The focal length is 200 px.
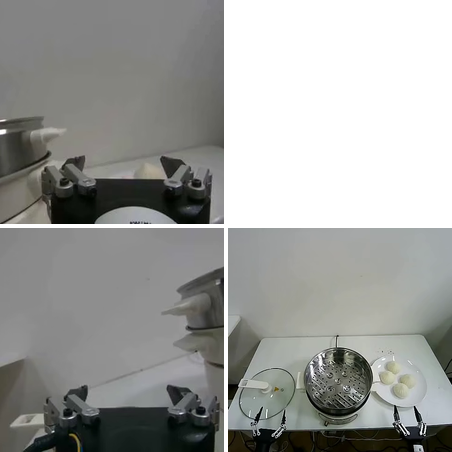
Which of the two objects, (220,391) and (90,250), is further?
(90,250)

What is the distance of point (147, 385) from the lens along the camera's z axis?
58.7cm

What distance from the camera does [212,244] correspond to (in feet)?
2.375

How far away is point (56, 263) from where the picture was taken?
28.93 inches

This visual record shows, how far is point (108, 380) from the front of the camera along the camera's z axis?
0.774 m

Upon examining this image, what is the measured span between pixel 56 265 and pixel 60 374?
0.403 m

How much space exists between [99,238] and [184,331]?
466 mm

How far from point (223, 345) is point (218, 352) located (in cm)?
1.7

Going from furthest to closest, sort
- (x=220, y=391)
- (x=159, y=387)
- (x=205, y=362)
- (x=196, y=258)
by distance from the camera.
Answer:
(x=196, y=258) → (x=159, y=387) → (x=205, y=362) → (x=220, y=391)

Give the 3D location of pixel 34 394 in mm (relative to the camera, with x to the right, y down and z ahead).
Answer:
(-300, 211, 779)

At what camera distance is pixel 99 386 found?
0.743 meters

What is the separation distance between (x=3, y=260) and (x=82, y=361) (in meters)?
0.467

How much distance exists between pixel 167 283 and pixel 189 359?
293 mm

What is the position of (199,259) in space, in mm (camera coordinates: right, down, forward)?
(324, -296, 730)

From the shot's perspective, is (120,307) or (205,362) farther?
(120,307)

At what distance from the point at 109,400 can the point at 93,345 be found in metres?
0.251

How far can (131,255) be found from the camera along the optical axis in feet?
2.400

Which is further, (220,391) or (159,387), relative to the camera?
(159,387)

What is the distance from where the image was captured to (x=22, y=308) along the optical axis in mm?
749

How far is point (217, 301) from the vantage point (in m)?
0.254

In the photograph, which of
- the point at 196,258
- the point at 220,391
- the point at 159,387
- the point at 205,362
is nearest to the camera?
the point at 220,391

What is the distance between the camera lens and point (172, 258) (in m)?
0.731

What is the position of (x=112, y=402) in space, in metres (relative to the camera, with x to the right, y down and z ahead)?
(0.003, 0.173, 0.552)
